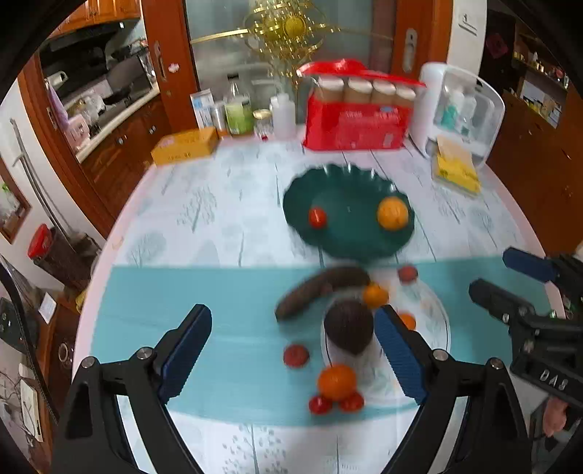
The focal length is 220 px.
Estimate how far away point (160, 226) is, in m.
0.400
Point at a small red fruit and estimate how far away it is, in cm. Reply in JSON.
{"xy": [317, 217], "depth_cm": 35.7}
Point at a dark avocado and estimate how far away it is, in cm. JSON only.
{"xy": [348, 326], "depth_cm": 23.2}
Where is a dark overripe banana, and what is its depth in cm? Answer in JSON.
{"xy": [320, 287], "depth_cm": 28.9}
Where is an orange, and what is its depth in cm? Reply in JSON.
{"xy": [392, 213], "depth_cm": 34.1}
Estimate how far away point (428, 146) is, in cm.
49.3
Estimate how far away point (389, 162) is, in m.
0.508
